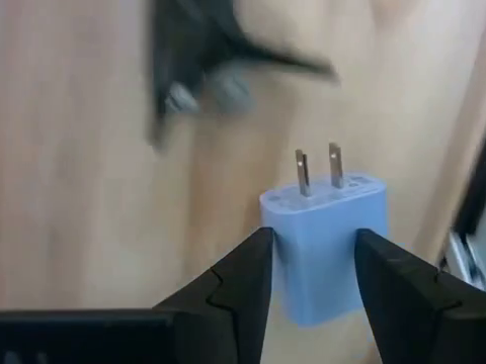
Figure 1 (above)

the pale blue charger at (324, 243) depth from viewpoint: 9.6 centimetres
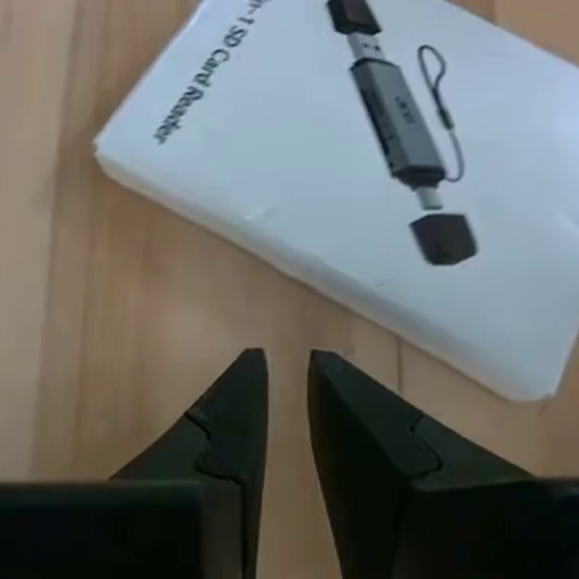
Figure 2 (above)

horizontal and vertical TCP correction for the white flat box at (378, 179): right by 1.9 centimetres, up by 3.7 centimetres
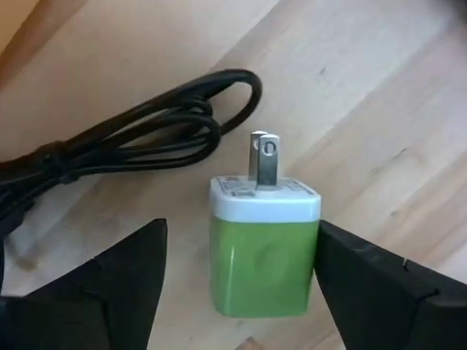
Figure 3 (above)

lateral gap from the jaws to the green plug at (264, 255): right by 0.6 centimetres
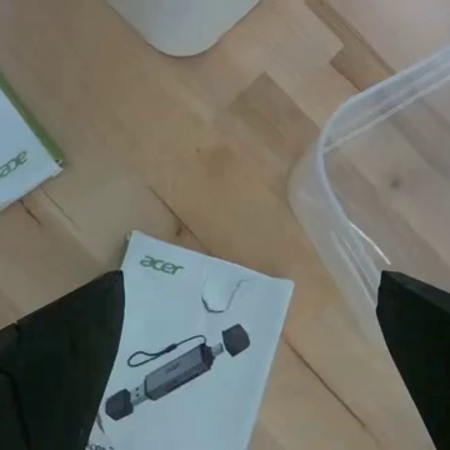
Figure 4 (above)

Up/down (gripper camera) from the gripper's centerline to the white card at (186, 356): down
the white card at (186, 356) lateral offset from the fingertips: left by 2.7 centimetres
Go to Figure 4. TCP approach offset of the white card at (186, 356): 6.5 centimetres
